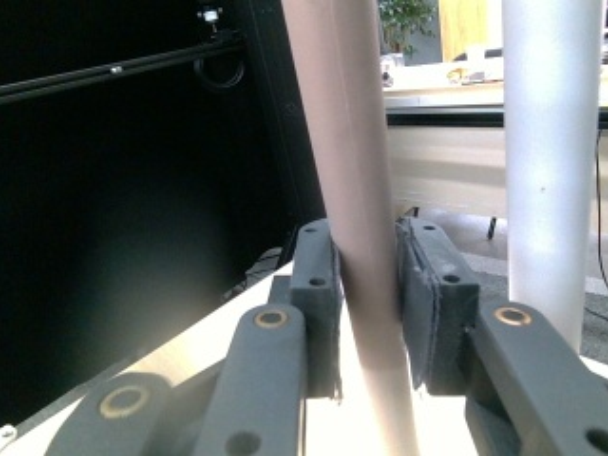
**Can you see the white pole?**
Yes

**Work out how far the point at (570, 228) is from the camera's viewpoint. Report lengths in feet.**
0.3 ft

